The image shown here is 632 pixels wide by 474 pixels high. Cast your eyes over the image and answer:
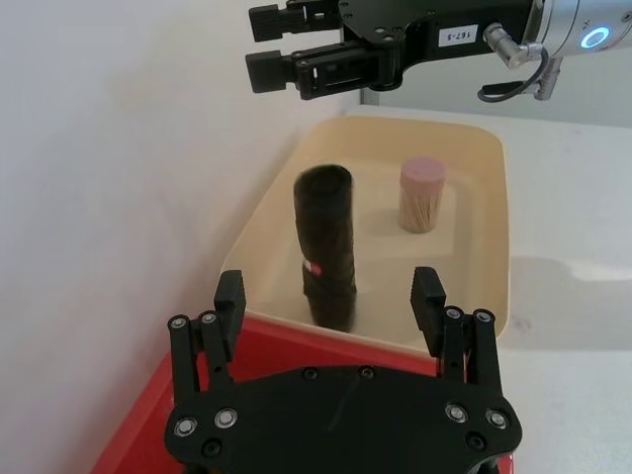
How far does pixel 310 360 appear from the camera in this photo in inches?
12.53

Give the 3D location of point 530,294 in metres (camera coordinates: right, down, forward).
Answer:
(0.237, 0.064, 0.437)

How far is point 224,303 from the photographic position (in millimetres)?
160

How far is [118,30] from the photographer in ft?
0.841

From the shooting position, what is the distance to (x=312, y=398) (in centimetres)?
10.7

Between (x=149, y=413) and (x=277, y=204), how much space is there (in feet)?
0.890

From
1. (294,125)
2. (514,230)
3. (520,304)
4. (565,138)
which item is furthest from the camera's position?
(565,138)

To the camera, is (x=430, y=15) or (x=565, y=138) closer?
(x=430, y=15)

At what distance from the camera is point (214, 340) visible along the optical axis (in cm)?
14.5

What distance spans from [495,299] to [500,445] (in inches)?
11.46

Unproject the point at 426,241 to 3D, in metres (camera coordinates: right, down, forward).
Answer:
(0.140, 0.005, 0.506)

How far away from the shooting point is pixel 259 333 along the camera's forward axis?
32.0cm

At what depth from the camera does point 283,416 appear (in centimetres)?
10.2

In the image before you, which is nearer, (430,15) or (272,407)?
(272,407)

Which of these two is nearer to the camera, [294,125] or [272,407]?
[272,407]

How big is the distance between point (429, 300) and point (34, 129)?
221 millimetres

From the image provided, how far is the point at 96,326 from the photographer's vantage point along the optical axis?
10.85 inches

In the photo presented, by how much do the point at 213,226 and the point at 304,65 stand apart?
10.00 inches

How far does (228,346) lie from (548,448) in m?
0.314

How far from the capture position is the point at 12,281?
0.704ft

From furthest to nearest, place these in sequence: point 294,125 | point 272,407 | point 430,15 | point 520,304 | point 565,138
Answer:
1. point 565,138
2. point 294,125
3. point 520,304
4. point 430,15
5. point 272,407

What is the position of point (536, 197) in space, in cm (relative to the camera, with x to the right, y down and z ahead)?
(31.2, -5.6, 56.0)

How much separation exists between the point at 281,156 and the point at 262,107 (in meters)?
0.090
